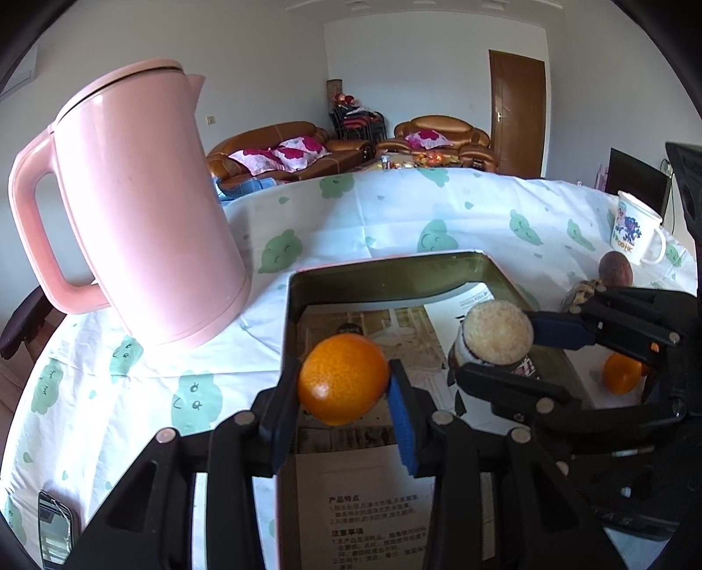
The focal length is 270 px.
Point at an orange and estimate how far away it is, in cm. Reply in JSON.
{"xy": [345, 375], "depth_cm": 9.7}
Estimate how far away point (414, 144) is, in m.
2.868
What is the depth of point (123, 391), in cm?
16.1
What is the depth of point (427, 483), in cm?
10.9
